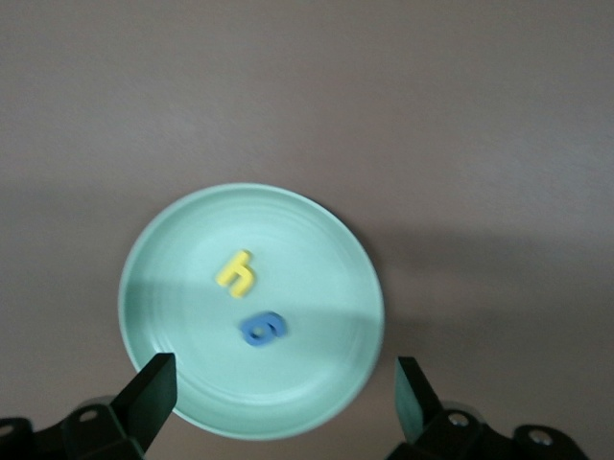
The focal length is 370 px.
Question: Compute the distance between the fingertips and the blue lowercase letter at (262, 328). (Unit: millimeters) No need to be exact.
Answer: 139 millimeters

